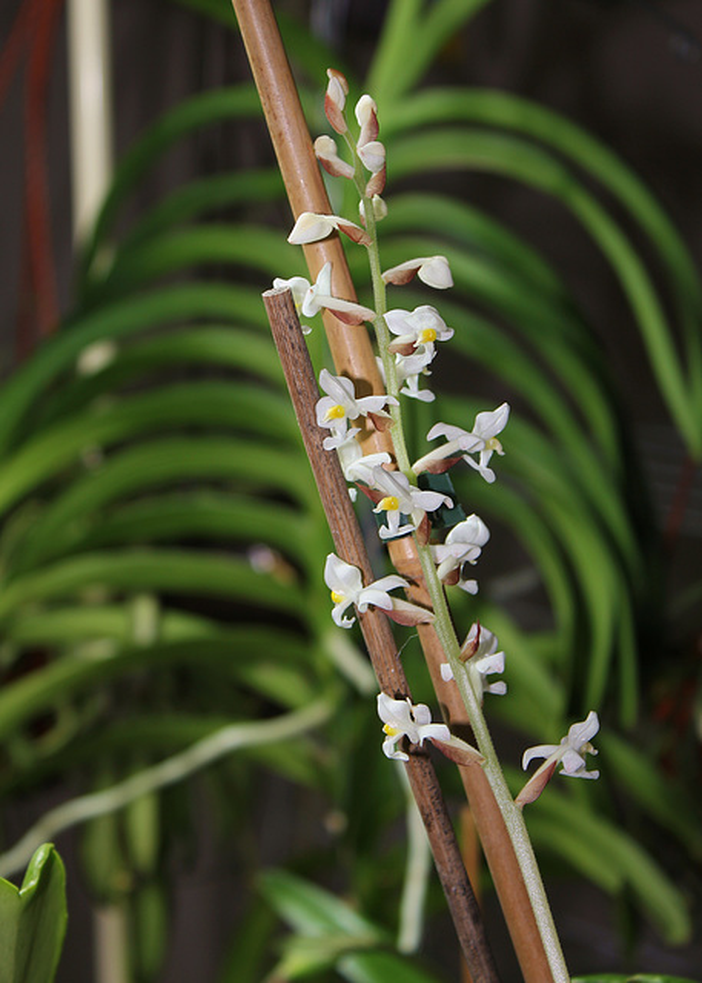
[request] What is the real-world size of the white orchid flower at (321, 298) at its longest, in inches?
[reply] 0.9 inches
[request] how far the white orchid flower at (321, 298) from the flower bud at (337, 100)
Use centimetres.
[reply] 4.5 centimetres
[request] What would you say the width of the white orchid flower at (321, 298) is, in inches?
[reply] 0.6 inches
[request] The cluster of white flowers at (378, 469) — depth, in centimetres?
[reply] 29.6 centimetres
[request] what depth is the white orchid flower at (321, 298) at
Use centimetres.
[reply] 30.0 centimetres
